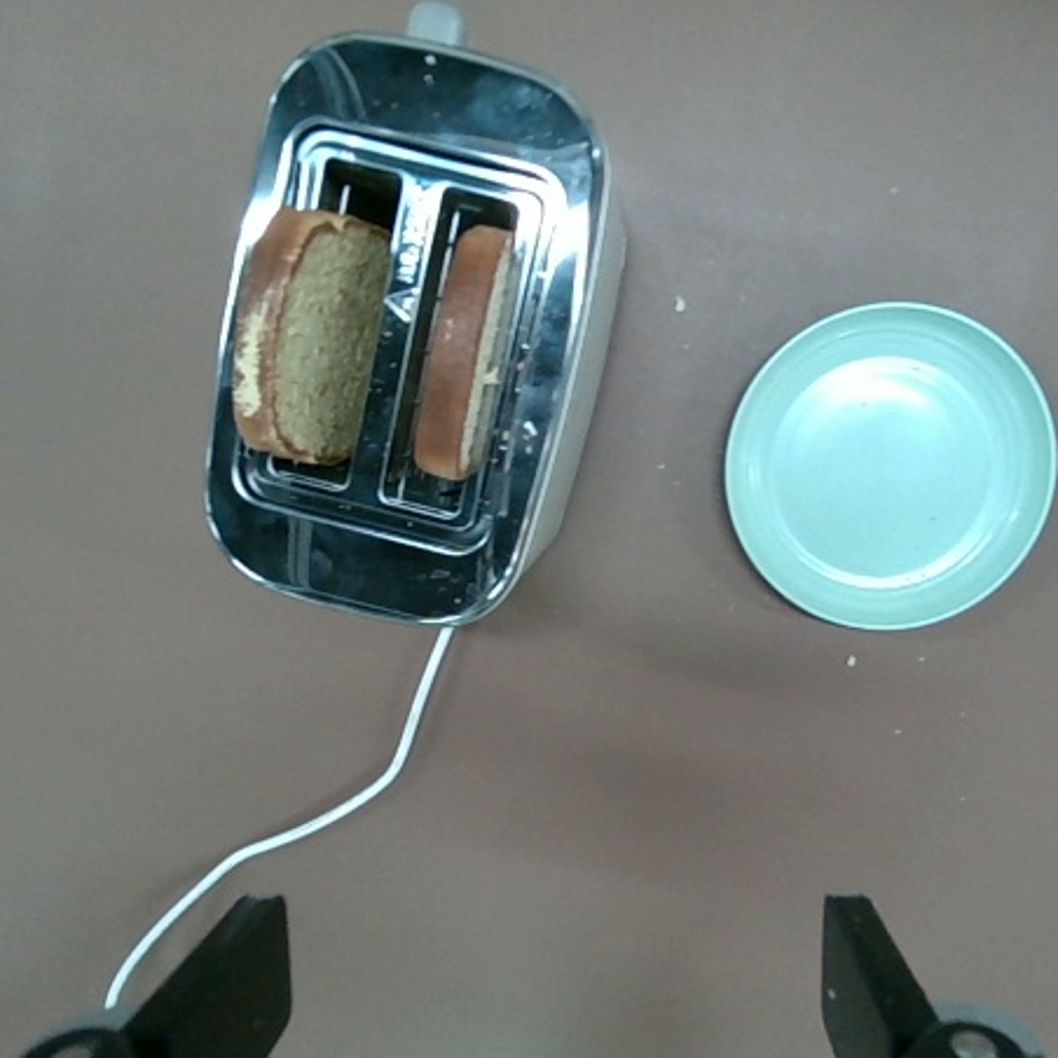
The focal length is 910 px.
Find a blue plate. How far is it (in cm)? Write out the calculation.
Position in the image: (892, 443)
Edges: (726, 466), (1056, 466)
Apparent size = 1056 - 726 = 330 px
Real size ≈ 19.9 cm
Depth = focal length × real size / apparent size = 910 × 19.9 / 330 = 54.9 cm
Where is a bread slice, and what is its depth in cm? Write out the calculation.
Position in the image: (310, 310)
Edges: (284, 454), (326, 214)
Apparent size = √((326 - 284)² + (454 - 214)²) = 244 px
Real size ≈ 9.8 cm
Depth = focal length × real size / apparent size = 910 × 9.8 / 244 = 36.5 cm
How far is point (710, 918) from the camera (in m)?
0.63
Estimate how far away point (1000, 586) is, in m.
0.58
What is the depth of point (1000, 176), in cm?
53.6
